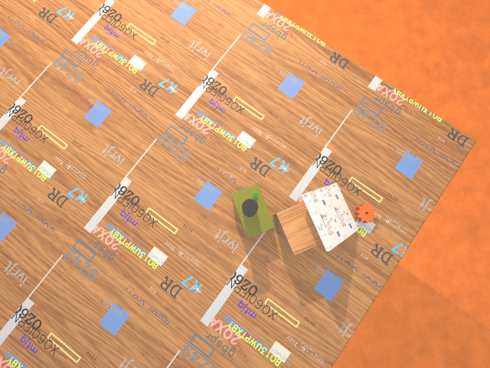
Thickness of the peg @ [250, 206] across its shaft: 27 mm
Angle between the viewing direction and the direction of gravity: 9 deg
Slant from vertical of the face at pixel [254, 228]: 90 deg
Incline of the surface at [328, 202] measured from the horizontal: 48 deg
